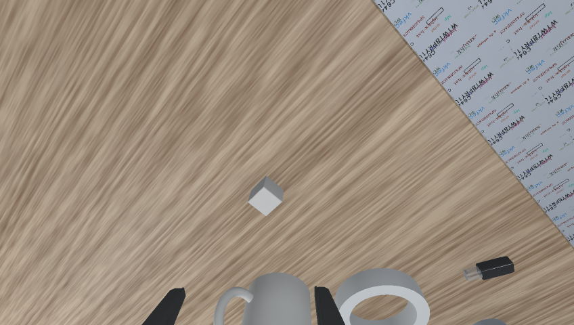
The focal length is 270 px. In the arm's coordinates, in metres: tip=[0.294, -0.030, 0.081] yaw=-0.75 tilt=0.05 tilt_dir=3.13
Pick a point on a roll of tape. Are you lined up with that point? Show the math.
Roll of tape: at (380, 286)
Going straight down, the gripper lands at: (279, 136)
Error right in the image ≈ 0.105 m
Error up in the image ≈ -0.162 m
Image right, in the arm's axes = (cos(yaw), sin(yaw)) = (cos(-0.75), sin(-0.75)) = (0.732, -0.682)
Image up, in the arm's axes = (-sin(yaw), cos(yaw)) = (0.682, 0.732)
Move = error right × image right + error up × image up = 0.105 × (0.732, -0.682) + (-0.162) × (0.682, 0.732) = (-0.034, -0.190) m
Target = tip + move = (0.294, -0.030) + (-0.034, -0.190) = (0.260, -0.220) m
Length of the move = √((-0.034)² + (-0.190)²) = 0.193 m
Lined up (within 0.02 m)? 0.193 ≥ 0.02, so no
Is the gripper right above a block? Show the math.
Block: at (266, 196)
Going straight down, the gripper lands at: (279, 136)
Error right in the image ≈ -0.012 m
Error up in the image ≈ -0.051 m
Image right, in the arm's axes = (cos(yaw), sin(yaw)) = (cos(-0.75), sin(-0.75)) = (0.732, -0.682)
Image up, in the arm's axes = (-sin(yaw), cos(yaw)) = (0.682, 0.732)
Move = error right × image right + error up × image up = -0.012 × (0.732, -0.682) + (-0.051) × (0.682, 0.732) = (-0.044, -0.029) m
Target = tip + move = (0.294, -0.030) + (-0.044, -0.029) = (0.250, -0.059) m
Length of the move = √((-0.044)² + (-0.029)²) = 0.053 m
Lined up (within 0.02 m)? 0.053 ≥ 0.02, so no
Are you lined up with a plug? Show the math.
Plug: at (490, 269)
Going straight down, the gripper lands at: (279, 136)
Error right in the image ≈ 0.224 m
Error up in the image ≈ -0.148 m
Image right, in the arm's axes = (cos(yaw), sin(yaw)) = (cos(-0.75), sin(-0.75)) = (0.732, -0.682)
Image up, in the arm's axes = (-sin(yaw), cos(yaw)) = (0.682, 0.732)
Move = error right × image right + error up × image up = 0.224 × (0.732, -0.682) + (-0.148) × (0.682, 0.732) = (0.063, -0.261) m
Target = tip + move = (0.294, -0.030) + (0.063, -0.261) = (0.357, -0.291) m
Length of the move = √(0.063² + (-0.261)²) = 0.268 m
Lined up (within 0.02 m)? 0.268 ≥ 0.02, so no
